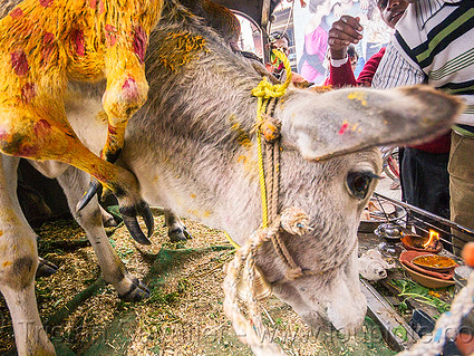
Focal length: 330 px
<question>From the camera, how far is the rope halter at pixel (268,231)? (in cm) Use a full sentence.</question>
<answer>The distance between the lens and the rope halter at pixel (268,231) is 64.7 centimeters.</answer>
